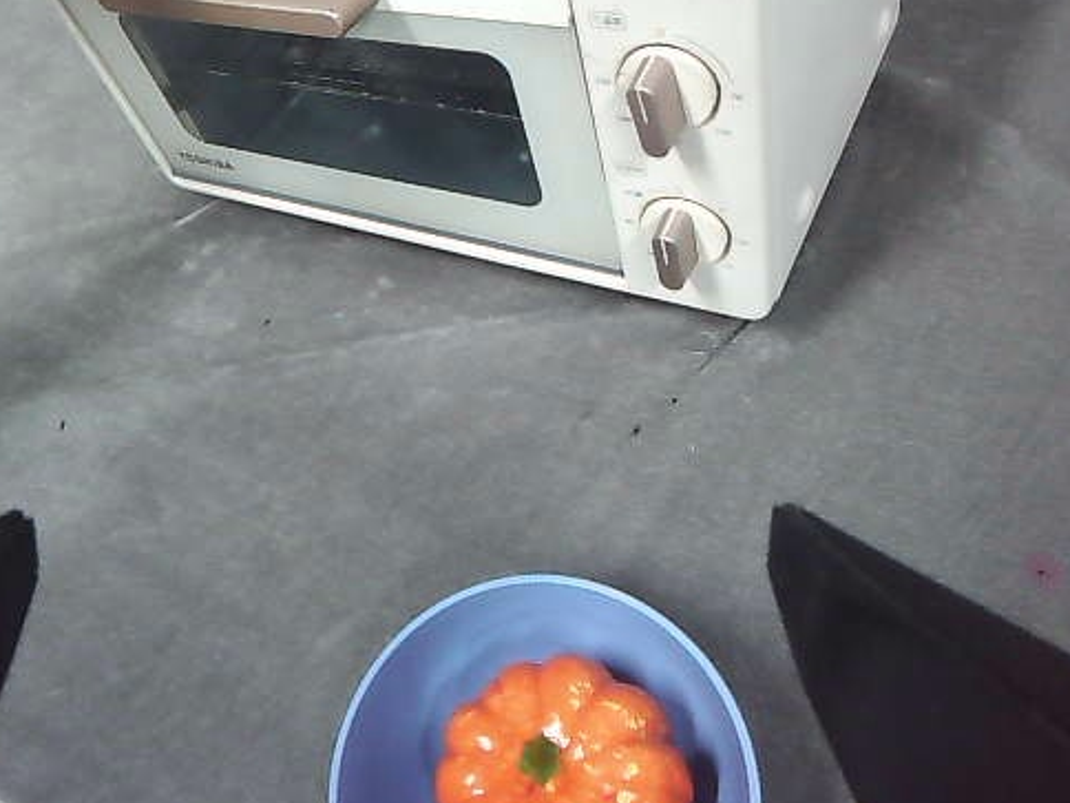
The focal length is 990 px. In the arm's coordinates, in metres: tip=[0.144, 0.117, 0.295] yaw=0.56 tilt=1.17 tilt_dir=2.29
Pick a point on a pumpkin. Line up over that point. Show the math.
Pumpkin: at (567, 759)
Going straight down, the gripper lands: below the picture
Offset right in the picture ≈ -0.022 m
Offset up in the picture ≈ 0.052 m
Picture right, in the arm's axes = (cos(yaw), sin(yaw)) = (cos(0.56), sin(0.56)) = (0.847, 0.531)
Picture up, in the arm's axes = (-sin(yaw), cos(yaw)) = (-0.531, 0.847)
Move = offset right × picture right + offset up × picture up = -0.022 × (0.847, 0.531) + 0.052 × (-0.531, 0.847) = (-0.046, 0.032) m
Goal = tip + move = (0.144, 0.117) + (-0.046, 0.032) = (0.098, 0.149) m
Distance to move = √((-0.046)² + 0.032²) = 0.056 m
Lined up already (within 0.02 m)? 0.056 ≥ 0.02, so no
